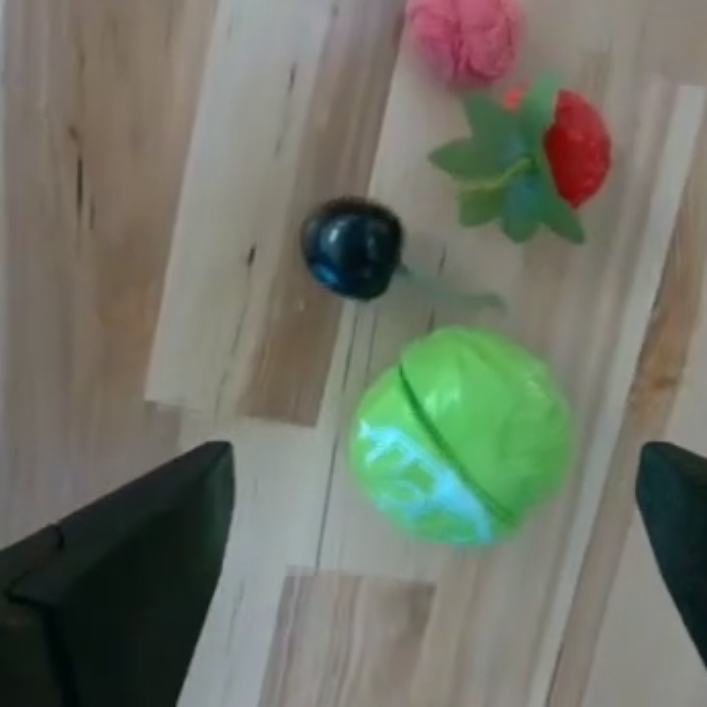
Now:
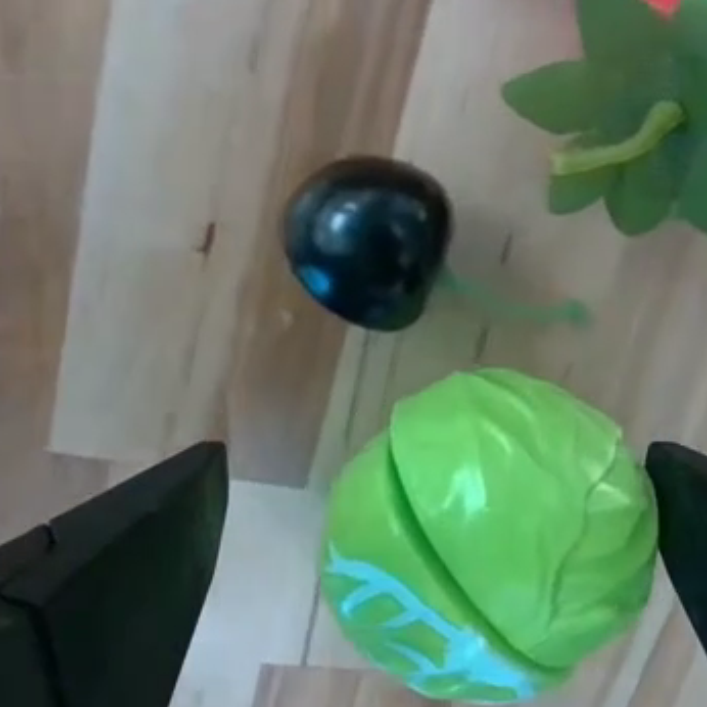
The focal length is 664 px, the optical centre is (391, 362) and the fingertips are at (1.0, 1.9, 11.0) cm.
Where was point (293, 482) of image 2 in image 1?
[308, 421]
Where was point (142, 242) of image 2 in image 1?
[209, 260]
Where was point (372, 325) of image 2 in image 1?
[358, 297]
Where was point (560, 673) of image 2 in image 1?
[510, 519]
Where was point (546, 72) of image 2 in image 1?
[452, 144]
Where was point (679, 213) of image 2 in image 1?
[544, 225]
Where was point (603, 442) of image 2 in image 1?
[532, 360]
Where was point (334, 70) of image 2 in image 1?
[327, 151]
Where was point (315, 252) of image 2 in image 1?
[321, 254]
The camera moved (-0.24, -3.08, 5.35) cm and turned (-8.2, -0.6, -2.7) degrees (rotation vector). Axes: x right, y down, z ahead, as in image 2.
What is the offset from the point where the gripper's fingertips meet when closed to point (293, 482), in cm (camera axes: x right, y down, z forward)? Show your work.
In image 1: (308, 421)
Lens distortion: small
With the camera's turn undone = (308, 421) rotated by (8.2, 0.6, 2.7) degrees = (315, 322)
Parallax in y = 322 - 482 = -160 px
Pixels from centre = 322 - 362 = -40 px
Depth = (focal length · move down - pixels from centre · move ahead) / parallax = (664 · (-3.08) - (-40) · 5.35) / (-160) = (-2045.12 - (-214)) / (-160) = -1831.12 / (-160) = 11.4 cm
Right of the camera = (x - centre x) · depth / focal length = (293 - 391) · 11.4 / 664 = -1.7 cm
Down from the camera = (y - centre y) · depth / focal length = (482 - 362) · 11.4 / 664 = 2.1 cm
Offset = (right, down, depth) - fingertips = (-1.7, 2.1, 11.4) - (1.0, 1.9, 11.0) = (-2.7, 0.2, 0.4) cm
Between the fingers? maybe
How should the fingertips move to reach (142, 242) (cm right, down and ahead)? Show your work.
In image 1: (209, 260)
Lens distortion: small
With the camera's turn undone = (209, 260) rotated by (8.2, 0.6, 2.7) degrees = (218, 152)
Parallax in y = 152 - 242 = -90 px
Pixels from centre = 152 - 362 = -210 px
Depth = (focal length · move down - pixels from centre · move ahead) / parallax = (664 · (-3.08) - (-210) · 5.35) / (-90) = (-2045.12 - (-1123.5)) / (-90) = -921.62 / (-90) = 10.2 cm
Right of the camera = (x - centre x) · depth / focal length = (142 - 391) · 10.2 / 664 = -3.8 cm
Down from the camera = (y - centre y) · depth / focal length = (242 - 362) · 10.2 / 664 = -1.8 cm
Offset = (right, down, depth) - fingertips = (-3.8, -1.8, 10.2) - (1.0, 1.9, 11.0) = (-4.8, -3.7, -0.8) cm
Between the fingers? no
